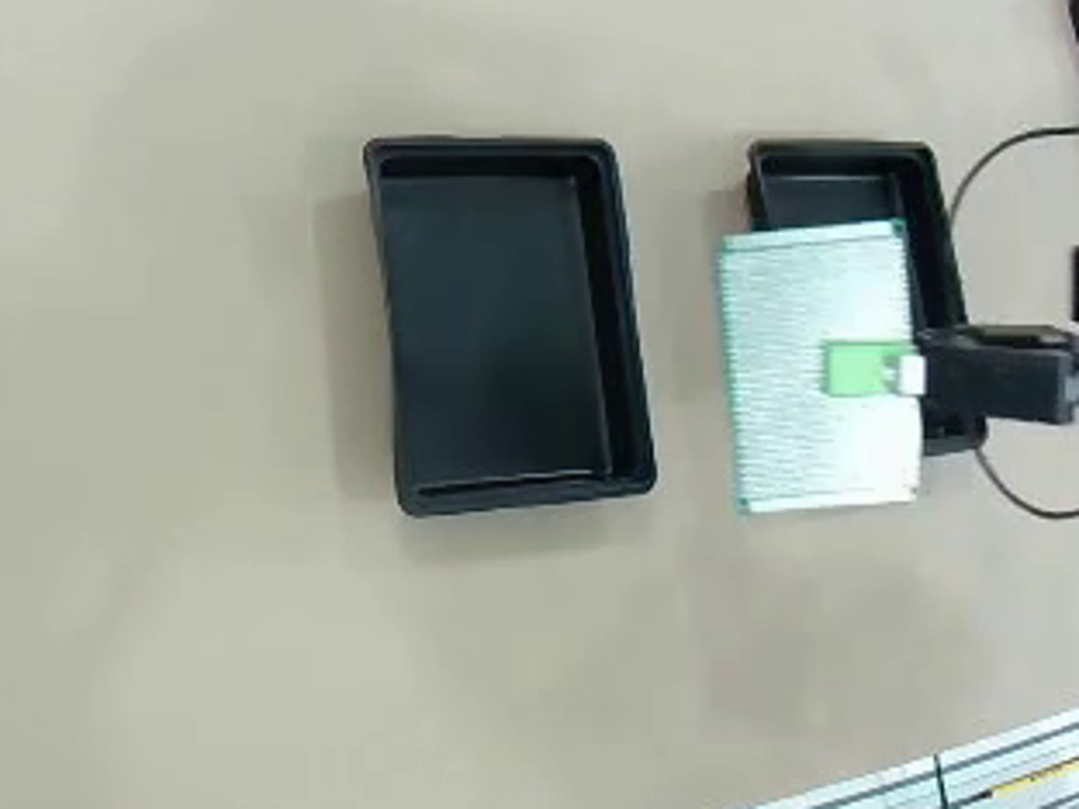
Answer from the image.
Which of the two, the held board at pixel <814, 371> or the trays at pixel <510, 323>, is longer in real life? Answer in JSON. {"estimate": "trays"}
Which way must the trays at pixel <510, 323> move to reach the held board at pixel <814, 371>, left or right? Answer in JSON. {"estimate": "right"}
